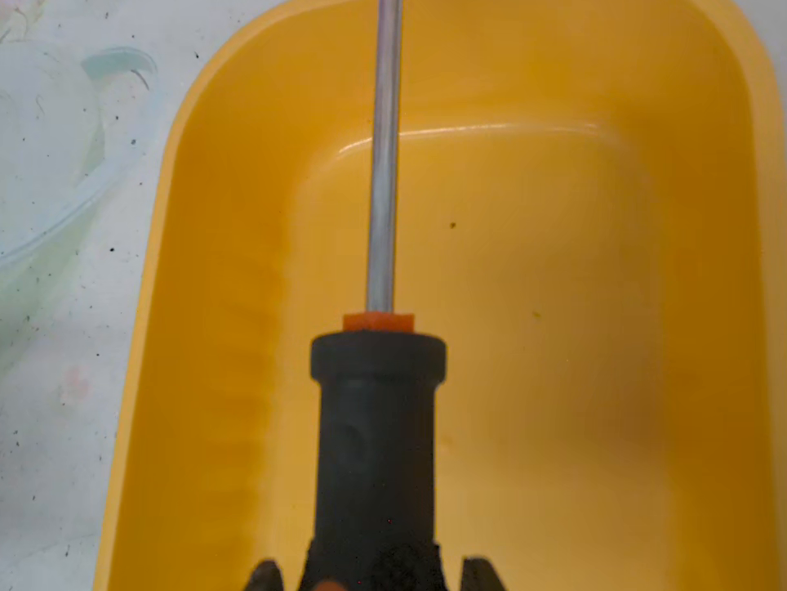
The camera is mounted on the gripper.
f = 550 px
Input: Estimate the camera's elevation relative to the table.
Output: 7.7 inches.
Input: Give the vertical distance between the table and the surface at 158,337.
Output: 2.5 inches.
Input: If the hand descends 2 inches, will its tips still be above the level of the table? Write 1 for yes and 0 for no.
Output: 1.
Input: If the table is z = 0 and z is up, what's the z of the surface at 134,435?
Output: 2.6 inches.
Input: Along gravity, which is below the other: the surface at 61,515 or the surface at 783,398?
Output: The surface at 61,515.
